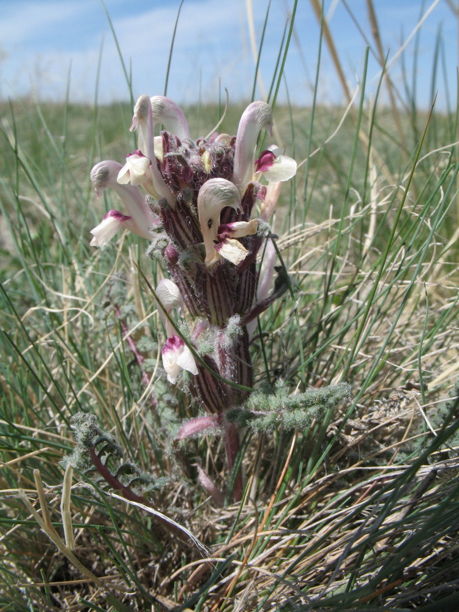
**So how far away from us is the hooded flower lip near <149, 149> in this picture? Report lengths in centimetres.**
17.8 cm

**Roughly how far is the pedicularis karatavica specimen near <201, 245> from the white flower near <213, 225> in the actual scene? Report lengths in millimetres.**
7 mm

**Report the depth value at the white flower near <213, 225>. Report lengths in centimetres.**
18.3 cm

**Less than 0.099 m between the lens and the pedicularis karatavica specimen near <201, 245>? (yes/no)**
no

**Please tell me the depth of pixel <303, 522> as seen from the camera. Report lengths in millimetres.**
195 mm

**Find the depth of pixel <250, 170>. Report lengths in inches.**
7.5 in

